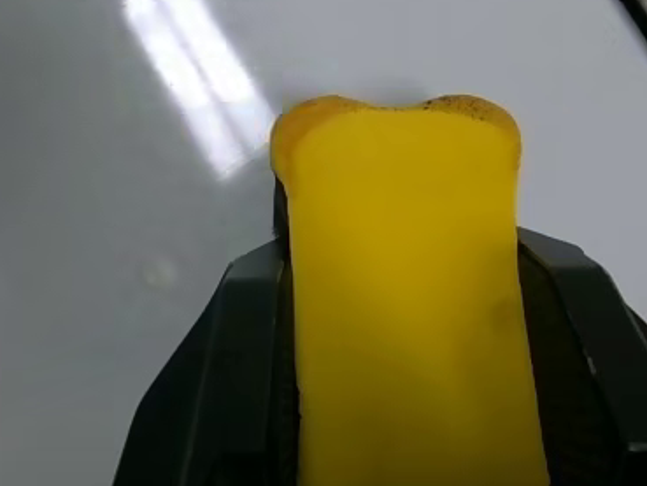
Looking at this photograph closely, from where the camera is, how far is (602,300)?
2.91 inches

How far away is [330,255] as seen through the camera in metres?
0.082

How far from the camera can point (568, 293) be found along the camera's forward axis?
0.075 meters

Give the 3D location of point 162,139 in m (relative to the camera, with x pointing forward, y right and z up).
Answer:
(0.112, -0.026, 0.017)

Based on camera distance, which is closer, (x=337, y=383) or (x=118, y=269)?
(x=337, y=383)

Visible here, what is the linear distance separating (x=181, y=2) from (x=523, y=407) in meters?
0.083

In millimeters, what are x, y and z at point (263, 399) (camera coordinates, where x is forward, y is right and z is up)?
(64, -5, -14)

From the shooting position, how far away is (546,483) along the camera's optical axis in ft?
0.240

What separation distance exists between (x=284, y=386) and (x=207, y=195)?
0.162ft

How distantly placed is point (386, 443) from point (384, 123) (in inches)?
1.54

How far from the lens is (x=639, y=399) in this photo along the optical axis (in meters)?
0.064

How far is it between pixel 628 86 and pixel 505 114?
37 mm

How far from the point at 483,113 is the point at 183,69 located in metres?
0.051

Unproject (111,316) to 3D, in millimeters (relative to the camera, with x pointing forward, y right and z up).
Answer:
(108, -33, -11)

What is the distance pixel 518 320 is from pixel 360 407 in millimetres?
21

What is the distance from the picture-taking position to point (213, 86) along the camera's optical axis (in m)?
0.113

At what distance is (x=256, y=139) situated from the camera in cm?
11.4

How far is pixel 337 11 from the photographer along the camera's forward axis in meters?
0.117

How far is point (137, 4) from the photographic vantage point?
0.112 meters

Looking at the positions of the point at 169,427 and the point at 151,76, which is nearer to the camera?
the point at 169,427

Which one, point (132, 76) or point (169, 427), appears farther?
point (132, 76)
